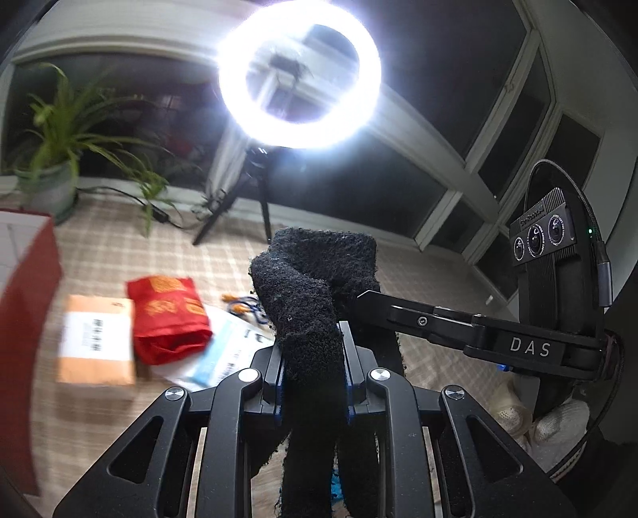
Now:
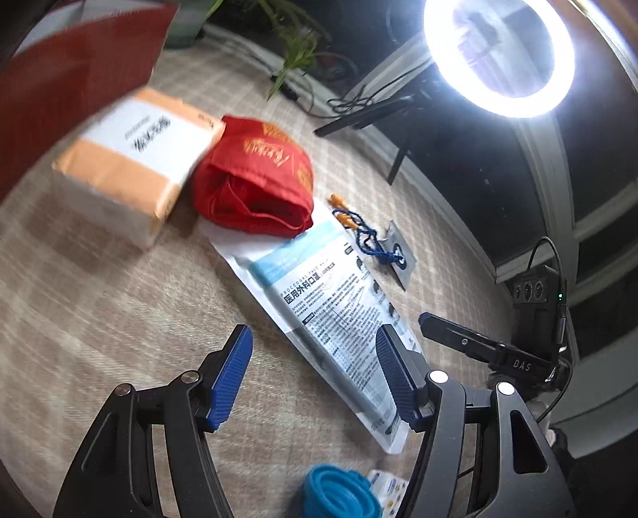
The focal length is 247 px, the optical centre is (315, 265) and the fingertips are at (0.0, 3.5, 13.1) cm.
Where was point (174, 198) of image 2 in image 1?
[132, 367]
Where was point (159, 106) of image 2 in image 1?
[87, 311]
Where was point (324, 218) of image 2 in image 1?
[222, 320]
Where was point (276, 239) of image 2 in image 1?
[197, 354]
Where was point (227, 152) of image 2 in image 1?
[142, 322]
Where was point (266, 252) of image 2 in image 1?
[195, 367]
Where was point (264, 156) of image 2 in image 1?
[162, 312]
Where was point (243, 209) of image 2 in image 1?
[168, 352]
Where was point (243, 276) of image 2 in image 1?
[190, 387]
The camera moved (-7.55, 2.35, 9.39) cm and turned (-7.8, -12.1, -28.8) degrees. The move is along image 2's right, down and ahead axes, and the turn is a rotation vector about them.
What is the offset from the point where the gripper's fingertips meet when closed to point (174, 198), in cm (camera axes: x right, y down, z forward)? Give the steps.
Match in image 1: (132, 367)
Lens distortion: too large to triangulate
Estimated depth ≈ 11.9 cm
Right of the camera ≈ -7.9 cm
Down from the camera ≈ -3.8 cm
Offset = (right, down, depth) - fingertips = (-7.9, -3.8, 11.9) - (0.0, 3.5, 13.1) = (-7.9, -7.3, -1.2) cm
Between the fingers? no
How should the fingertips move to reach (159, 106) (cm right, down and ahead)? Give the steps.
Match in image 1: (87, 311)
Lens distortion: too large to triangulate
Estimated depth ≈ 12.1 cm
Right of the camera ≈ -11.1 cm
Down from the camera ≈ -11.3 cm
Offset = (right, down, depth) - fingertips = (-11.1, -11.3, 12.1) - (0.0, 3.5, 13.1) = (-11.1, -14.8, -1.0) cm
Between the fingers? no
